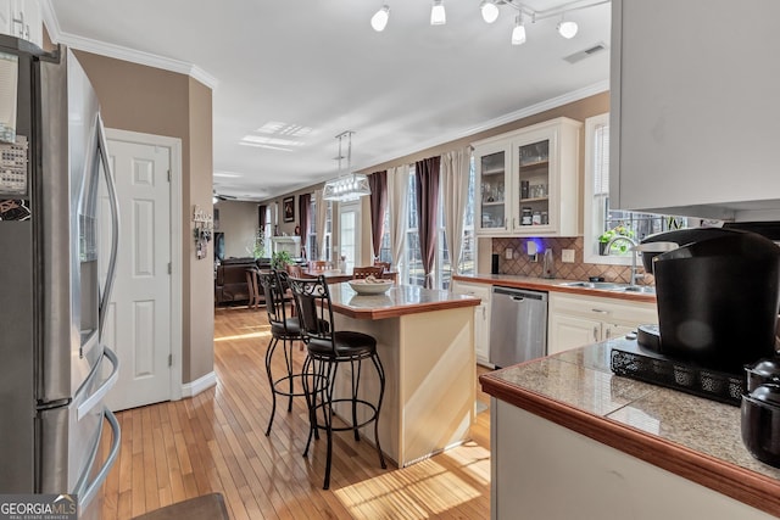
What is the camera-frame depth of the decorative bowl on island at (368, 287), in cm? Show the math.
Edge pixels: (349, 285), (394, 283)
True size across the line of sight ≈ 31.0 cm
Apparent size = √((394 − 349)² + (285 − 283)²) = 45 px
Focal length ≈ 400 px
Depth = focal length × true size / apparent size = 400 × 31.0 / 45 = 275.6 cm
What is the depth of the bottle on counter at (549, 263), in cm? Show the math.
Edge pixels: (550, 247), (548, 278)
True size across the line of sight ≈ 32.0 cm
Apparent size = √((550 − 548)² + (278 − 247)²) = 31 px
Depth = focal length × true size / apparent size = 400 × 32.0 / 31 = 412.9 cm
